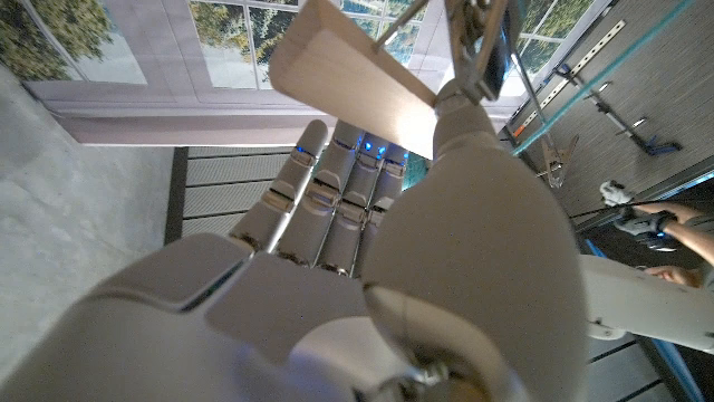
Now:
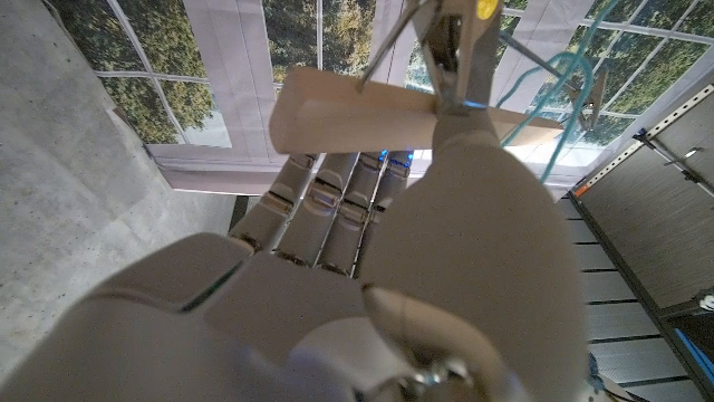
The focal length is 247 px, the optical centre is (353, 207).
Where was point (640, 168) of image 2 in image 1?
[565, 102]
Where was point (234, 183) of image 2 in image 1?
[161, 132]
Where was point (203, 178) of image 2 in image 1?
[119, 126]
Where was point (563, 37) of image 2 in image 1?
out of view
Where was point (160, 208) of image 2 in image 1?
[68, 169]
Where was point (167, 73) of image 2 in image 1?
out of view
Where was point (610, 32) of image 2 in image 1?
out of view
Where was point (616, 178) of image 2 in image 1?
[545, 117]
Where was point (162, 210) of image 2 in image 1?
[72, 171]
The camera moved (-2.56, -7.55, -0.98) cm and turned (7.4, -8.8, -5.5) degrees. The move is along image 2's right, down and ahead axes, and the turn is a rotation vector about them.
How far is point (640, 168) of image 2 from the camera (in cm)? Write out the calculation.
Match in image 1: (565, 102)
Lens distortion: small, but non-square pixels can throw off triangulation
Depth by eye ≈ 203.1 cm
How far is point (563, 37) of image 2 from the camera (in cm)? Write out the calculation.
Match in image 1: out of view, so can't triangulate
Depth by eye ≈ 58.5 cm
